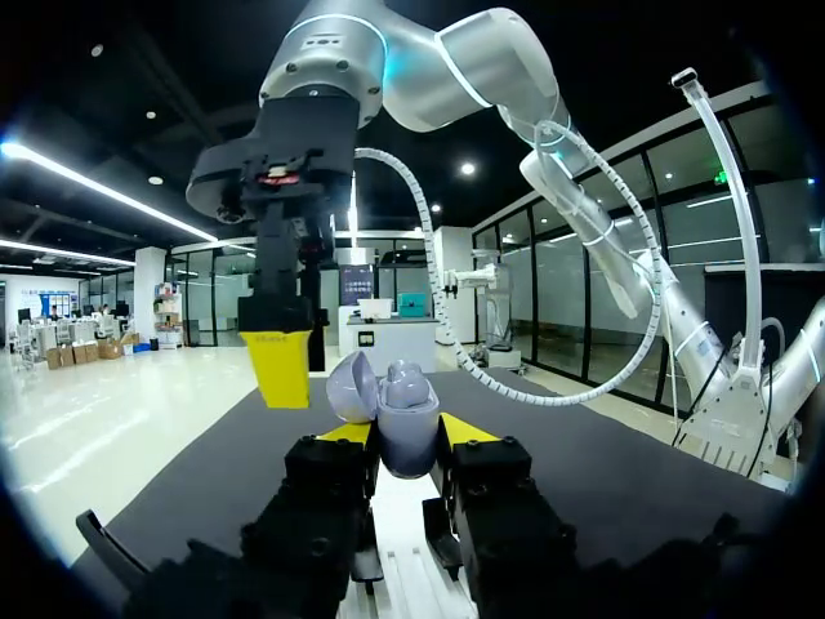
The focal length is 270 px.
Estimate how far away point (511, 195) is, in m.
3.745
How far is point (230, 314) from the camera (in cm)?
443.7
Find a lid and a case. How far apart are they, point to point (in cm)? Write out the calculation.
Lid: at (352, 387), depth ≈ 10.2 cm
Case: at (407, 419), depth ≈ 9.5 cm
Difference across the image ≈ 2.4 cm
Depth difference = 10.2 − 9.5 = 0.7 cm
Total distance = √(difference across the image² + depth difference²) = √(2.4² + 0.7²) = 2.5 cm
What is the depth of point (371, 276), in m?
4.203
